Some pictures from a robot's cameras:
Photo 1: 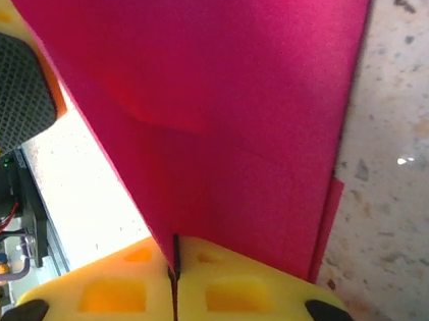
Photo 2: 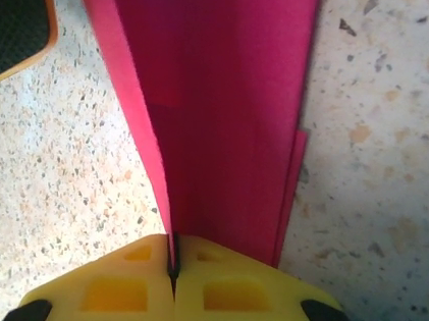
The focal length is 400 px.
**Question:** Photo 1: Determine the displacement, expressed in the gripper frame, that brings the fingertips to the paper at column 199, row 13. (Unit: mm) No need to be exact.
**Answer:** right 5, up 53, forward 18

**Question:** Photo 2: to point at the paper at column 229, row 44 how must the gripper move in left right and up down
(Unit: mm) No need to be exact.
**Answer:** right 12, up 46

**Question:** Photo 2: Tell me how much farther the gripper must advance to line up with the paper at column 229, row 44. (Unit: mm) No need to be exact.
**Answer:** 17

